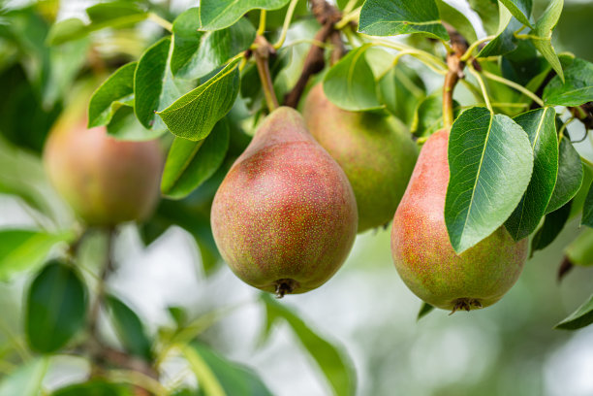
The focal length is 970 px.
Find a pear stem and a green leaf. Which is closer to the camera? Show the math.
Pear stem: at (452, 74), depth ≈ 52.2 cm
Green leaf: at (483, 174), depth ≈ 44.4 cm
Depths: 44.4 < 52.2
Closer to the camera: green leaf
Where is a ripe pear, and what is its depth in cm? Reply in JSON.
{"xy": [284, 210], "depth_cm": 47.3}
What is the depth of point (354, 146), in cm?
55.6
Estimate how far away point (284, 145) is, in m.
0.50
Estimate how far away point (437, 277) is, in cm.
46.6
